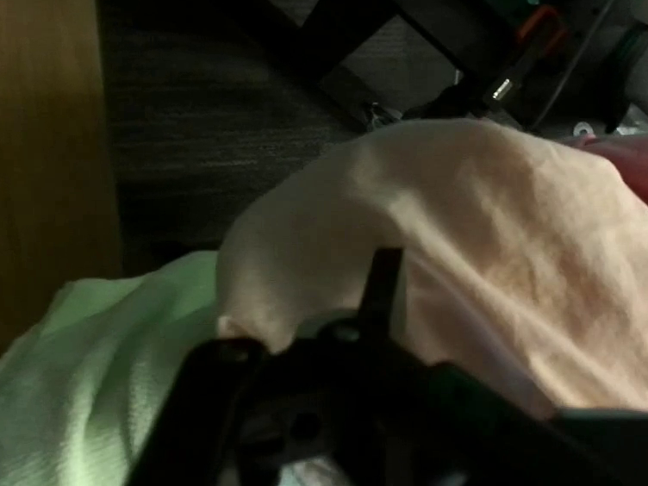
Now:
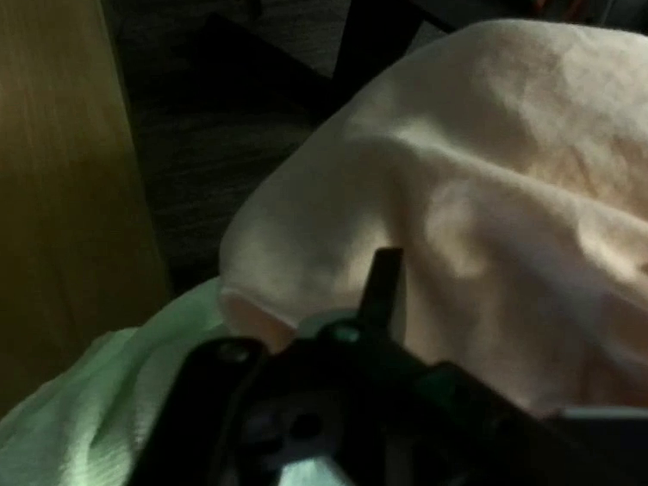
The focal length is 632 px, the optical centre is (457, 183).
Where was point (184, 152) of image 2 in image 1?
[133, 69]
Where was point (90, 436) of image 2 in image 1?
[86, 416]
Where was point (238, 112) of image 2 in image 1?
[195, 38]
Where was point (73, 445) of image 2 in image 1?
[71, 425]
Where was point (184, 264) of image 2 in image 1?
[117, 182]
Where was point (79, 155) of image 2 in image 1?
[46, 88]
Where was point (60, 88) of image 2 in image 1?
[35, 17]
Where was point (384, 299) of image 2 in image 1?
on the gripper
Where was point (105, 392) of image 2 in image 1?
[96, 372]
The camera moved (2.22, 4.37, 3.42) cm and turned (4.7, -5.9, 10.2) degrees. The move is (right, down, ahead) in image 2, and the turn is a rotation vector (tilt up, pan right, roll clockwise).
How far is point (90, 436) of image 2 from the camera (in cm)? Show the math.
Same point in image 1: (86, 416)
Lens distortion: small
Without the rotation = (86, 416) rotated by (-4.7, 5.9, -10.2) degrees = (207, 520)
Shift in x = 207 - 90 = 117 px
Pixels from centre = 207 - 457 = -250 px
Depth = (focal length * move right - pixels from centre * move ahead) / shift = (632 * 2.22 - (-250) * 3.42) / 117 = (1403.04 - (-855)) / 117 = 2258.04 / 117 = 19.3 cm
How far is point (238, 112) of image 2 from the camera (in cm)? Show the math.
Same point in image 1: (195, 38)
Lens distortion: small
Without the rotation = (195, 38) rotated by (-4.7, 5.9, -10.2) degrees = (255, 136)
Shift in y = 136 - 112 = 24 px
Pixels from centre = 136 - 183 = -47 px
Depth = (focal length * move down - pixels from centre * move ahead) / shift = (632 * 4.37 - (-47) * 3.42) / 24 = (2761.84 - (-160.74)) / 24 = 2922.58 / 24 = 121.8 cm
